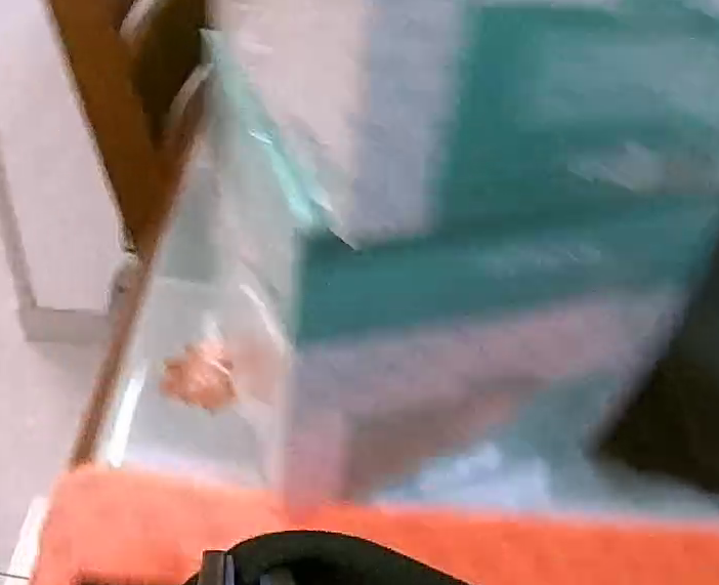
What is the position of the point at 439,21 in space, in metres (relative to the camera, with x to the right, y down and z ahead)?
(0.018, -0.058, 0.158)

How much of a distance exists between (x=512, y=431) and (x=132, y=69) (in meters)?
0.320

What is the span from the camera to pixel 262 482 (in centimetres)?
30.5

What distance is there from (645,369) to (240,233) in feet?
0.572

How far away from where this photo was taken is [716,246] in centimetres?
32.9

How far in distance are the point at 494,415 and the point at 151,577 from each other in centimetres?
14.6

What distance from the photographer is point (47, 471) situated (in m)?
1.107

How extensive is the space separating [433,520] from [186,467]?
106 millimetres

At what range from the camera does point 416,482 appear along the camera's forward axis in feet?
1.009

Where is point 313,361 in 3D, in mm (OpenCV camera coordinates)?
(-14, 21, 233)

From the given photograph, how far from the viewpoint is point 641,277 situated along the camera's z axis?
0.258 metres

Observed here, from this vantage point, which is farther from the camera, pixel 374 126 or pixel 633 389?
pixel 633 389

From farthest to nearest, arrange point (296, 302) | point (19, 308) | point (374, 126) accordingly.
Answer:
1. point (19, 308)
2. point (296, 302)
3. point (374, 126)

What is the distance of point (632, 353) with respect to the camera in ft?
0.964

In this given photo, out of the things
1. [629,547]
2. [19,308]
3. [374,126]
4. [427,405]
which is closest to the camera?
[374,126]

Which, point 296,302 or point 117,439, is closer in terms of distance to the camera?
point 296,302

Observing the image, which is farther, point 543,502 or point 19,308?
point 19,308

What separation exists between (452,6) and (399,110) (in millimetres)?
27

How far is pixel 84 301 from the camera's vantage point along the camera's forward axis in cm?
121.0

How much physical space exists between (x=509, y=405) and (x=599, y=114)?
131 mm

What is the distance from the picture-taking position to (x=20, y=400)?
119.5 cm

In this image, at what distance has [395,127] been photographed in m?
0.173

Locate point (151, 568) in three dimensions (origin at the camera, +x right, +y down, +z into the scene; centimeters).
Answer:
(-7.9, 10.5, 27.3)
